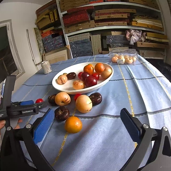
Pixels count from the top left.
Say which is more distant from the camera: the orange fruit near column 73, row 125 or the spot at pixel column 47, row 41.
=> the spot at pixel column 47, row 41
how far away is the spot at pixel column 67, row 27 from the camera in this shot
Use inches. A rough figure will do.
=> 44 in
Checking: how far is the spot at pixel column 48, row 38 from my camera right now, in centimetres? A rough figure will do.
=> 138 cm
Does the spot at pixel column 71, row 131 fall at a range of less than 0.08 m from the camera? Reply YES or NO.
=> NO
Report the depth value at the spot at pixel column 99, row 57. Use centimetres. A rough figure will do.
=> 58 cm
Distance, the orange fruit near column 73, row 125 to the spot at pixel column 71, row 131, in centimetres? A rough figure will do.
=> 2 cm
